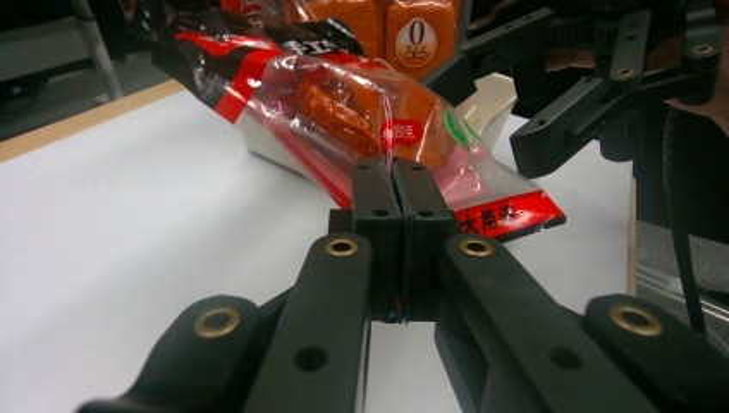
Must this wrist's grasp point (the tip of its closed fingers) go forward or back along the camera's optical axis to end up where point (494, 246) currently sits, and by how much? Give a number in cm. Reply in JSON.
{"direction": "back", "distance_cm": 2.9}

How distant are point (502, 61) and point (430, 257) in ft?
0.526

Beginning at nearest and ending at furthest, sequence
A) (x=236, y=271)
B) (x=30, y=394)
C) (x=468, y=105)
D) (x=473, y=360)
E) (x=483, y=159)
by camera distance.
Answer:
(x=473, y=360) → (x=483, y=159) → (x=30, y=394) → (x=236, y=271) → (x=468, y=105)

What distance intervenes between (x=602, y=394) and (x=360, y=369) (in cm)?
3.1

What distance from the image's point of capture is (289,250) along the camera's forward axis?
282mm

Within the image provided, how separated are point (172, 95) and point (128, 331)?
1.061 ft

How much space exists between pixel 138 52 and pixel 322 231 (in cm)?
239.2

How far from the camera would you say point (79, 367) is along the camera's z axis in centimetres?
20.6

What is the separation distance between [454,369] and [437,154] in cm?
7.7

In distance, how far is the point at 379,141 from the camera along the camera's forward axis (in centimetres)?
12.1

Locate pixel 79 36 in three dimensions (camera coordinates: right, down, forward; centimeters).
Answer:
(-113.0, -67.5, 147.1)

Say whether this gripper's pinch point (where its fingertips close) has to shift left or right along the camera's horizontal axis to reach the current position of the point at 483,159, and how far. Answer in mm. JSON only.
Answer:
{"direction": "right", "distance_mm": 40}

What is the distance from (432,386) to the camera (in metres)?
0.214

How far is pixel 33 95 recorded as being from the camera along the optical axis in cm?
170.0

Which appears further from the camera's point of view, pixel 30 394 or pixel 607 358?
pixel 30 394

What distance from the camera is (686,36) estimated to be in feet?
0.456

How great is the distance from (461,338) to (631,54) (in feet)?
0.465

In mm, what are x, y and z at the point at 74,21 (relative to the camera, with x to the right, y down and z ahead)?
(-1115, -714, 1427)

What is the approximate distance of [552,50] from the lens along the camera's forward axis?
0.204 m

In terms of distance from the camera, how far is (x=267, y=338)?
6.5 cm

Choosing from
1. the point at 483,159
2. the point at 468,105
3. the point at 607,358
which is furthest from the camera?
the point at 468,105

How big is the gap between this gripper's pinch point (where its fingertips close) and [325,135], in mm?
40

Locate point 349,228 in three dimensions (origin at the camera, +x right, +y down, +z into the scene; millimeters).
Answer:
(-4, 5, 95)

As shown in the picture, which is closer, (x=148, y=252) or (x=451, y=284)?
(x=451, y=284)

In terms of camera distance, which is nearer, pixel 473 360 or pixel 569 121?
pixel 473 360

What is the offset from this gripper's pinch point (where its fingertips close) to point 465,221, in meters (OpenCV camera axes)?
(0.028, 0.009, 0.013)

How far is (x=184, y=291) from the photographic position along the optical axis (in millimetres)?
248
